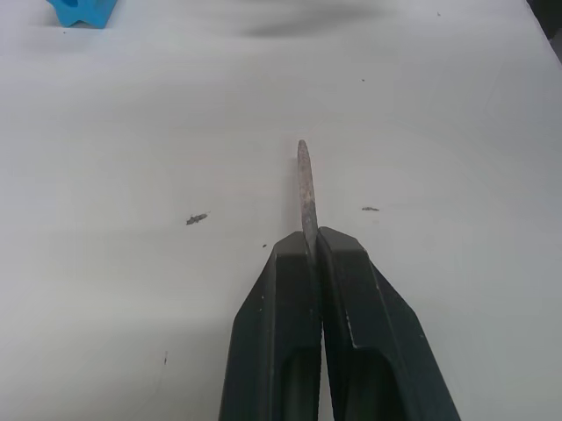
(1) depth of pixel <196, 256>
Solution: 10.7 centimeters
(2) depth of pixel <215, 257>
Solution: 10.7 centimeters
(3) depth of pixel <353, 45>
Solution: 16.0 centimeters
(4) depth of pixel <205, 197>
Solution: 11.8 centimeters
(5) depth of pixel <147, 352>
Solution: 9.3 centimeters
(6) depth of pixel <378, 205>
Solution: 11.7 centimeters
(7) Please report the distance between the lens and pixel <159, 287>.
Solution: 10.2 centimeters
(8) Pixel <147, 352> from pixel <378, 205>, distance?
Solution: 8.3 centimeters
